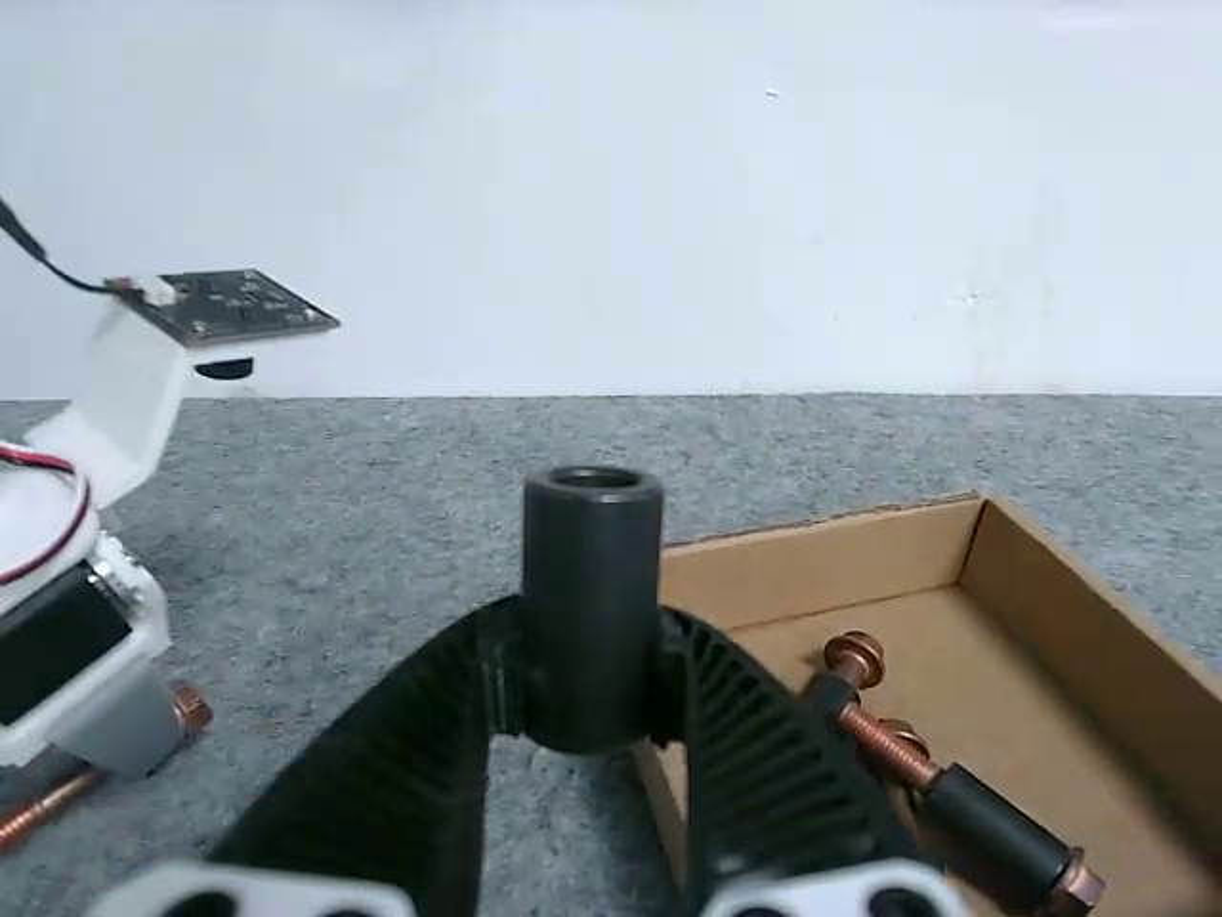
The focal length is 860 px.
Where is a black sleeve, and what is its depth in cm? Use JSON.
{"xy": [594, 562], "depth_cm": 11.1}
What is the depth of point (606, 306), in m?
0.449
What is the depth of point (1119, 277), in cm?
45.0
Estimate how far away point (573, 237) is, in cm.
43.0
